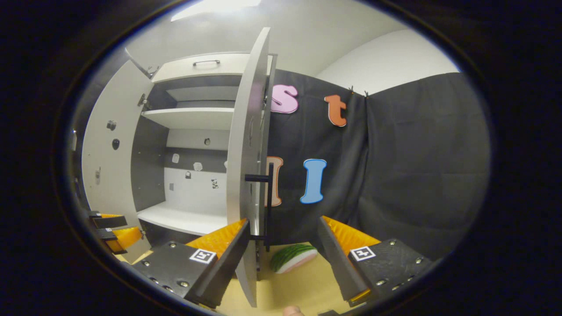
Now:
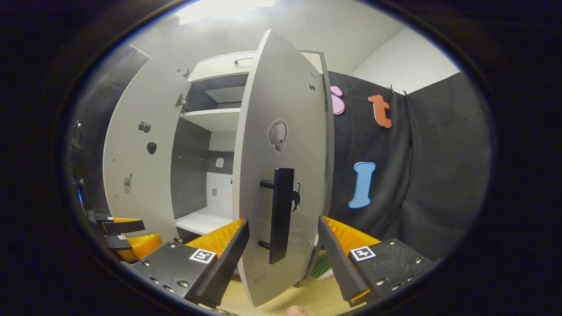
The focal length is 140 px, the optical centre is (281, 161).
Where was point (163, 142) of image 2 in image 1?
[125, 139]
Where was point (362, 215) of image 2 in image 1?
[314, 211]
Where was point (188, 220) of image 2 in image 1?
[149, 212]
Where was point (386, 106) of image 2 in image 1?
[343, 106]
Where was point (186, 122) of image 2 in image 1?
[146, 120]
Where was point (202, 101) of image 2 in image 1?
[163, 100]
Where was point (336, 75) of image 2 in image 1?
[296, 75]
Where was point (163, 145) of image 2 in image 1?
[125, 141]
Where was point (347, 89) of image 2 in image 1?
[303, 89]
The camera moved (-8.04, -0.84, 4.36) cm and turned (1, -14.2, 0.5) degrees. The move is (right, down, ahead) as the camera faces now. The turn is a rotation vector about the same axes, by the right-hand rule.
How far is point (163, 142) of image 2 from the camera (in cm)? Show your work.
Same point in image 1: (125, 139)
Lens distortion: too large to triangulate
Estimated depth ≈ 31.5 cm
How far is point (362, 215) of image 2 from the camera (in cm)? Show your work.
Same point in image 1: (314, 211)
Lens distortion: too large to triangulate
Estimated depth ≈ 72.7 cm
